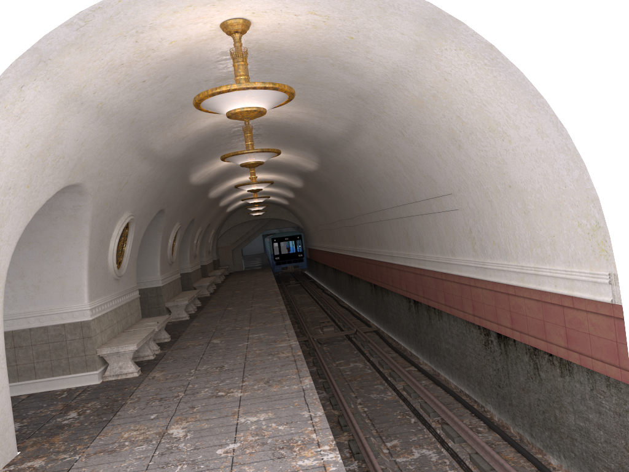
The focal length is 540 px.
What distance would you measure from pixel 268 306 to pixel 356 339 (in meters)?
2.70

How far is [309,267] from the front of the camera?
35.8 m

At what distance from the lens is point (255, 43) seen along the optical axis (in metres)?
5.96

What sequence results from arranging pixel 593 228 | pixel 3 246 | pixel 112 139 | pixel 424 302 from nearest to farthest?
pixel 593 228, pixel 3 246, pixel 112 139, pixel 424 302

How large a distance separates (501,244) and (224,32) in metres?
3.98

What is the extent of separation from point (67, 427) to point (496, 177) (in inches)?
222

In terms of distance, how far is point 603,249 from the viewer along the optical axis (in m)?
4.62

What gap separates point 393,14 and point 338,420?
5.81 metres

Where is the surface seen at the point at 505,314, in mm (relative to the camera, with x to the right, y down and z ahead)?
(2369, 973, 6766)

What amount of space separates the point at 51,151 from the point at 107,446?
10.0 ft

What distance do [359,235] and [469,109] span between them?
1026cm

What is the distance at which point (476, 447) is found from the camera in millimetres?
6511

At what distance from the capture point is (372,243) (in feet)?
46.4

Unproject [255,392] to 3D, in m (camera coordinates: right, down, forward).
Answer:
(-0.73, 1.93, 6.74)

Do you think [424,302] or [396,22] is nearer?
[396,22]

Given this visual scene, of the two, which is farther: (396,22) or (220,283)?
(220,283)

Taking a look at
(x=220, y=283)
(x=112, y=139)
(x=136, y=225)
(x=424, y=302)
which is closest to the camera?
(x=112, y=139)

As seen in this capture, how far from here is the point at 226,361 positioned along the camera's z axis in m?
8.73

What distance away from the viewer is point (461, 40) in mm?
4632

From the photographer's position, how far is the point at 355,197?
1375cm

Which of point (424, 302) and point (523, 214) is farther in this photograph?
point (424, 302)

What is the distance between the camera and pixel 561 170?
4.83 meters

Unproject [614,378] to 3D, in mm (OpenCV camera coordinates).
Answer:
(2696, 1283, 4895)
